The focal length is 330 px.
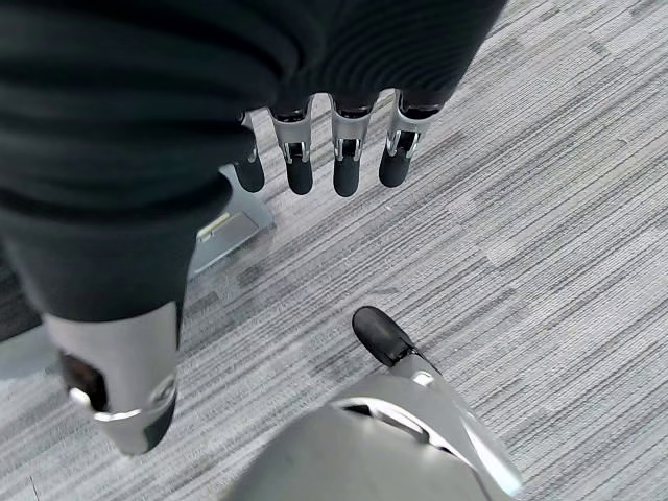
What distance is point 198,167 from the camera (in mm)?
51

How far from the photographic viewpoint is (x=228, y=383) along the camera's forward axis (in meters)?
0.587

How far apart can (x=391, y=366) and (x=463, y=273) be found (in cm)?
20.4

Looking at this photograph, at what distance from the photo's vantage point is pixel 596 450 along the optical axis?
1.707ft

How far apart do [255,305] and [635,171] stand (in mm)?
703

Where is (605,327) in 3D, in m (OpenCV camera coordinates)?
(0.477, 0.103, 0.544)

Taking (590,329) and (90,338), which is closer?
(90,338)

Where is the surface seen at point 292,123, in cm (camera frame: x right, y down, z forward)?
(-1.0, -5.7, 13.4)

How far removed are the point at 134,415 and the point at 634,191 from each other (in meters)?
0.774

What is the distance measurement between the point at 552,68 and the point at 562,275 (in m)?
0.384

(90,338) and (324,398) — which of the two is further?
(324,398)

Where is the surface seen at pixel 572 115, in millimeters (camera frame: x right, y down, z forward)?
(456, -268, 590)

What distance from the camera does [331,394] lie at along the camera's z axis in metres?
0.564

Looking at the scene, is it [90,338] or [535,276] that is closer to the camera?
[90,338]

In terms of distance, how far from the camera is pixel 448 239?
583mm

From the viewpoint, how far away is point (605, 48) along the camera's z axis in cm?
60.1

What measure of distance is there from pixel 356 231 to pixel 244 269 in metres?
0.220

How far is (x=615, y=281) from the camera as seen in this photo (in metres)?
0.549

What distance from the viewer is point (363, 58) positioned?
2.40 inches

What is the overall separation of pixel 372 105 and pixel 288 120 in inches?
1.29

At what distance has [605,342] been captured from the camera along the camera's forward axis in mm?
541
